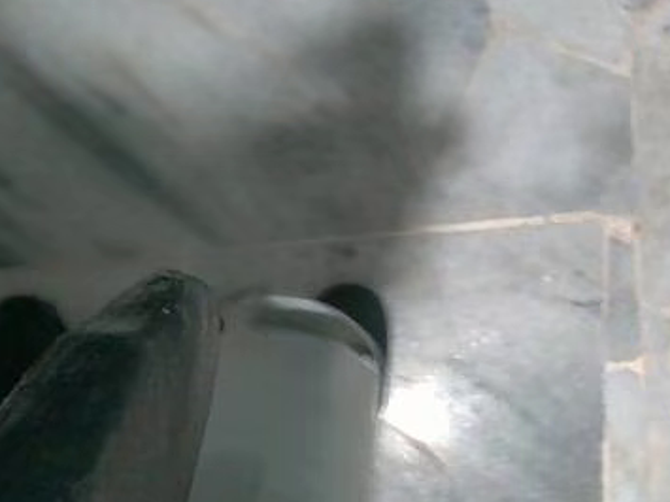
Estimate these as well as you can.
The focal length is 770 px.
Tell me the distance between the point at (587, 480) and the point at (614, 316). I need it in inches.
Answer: 5.4 inches
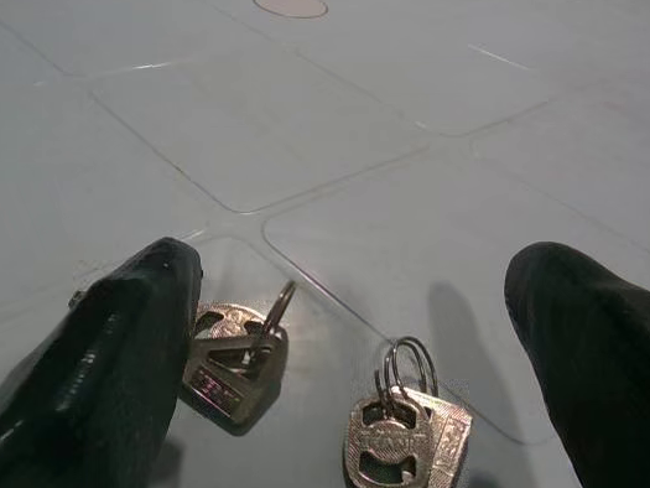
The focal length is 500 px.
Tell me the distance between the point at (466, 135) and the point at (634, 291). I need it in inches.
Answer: 6.7 inches
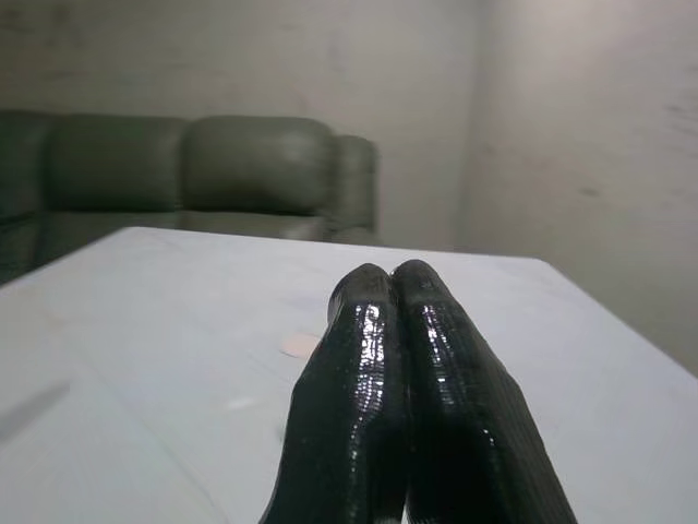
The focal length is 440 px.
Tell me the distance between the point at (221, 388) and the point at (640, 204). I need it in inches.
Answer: 29.9 inches
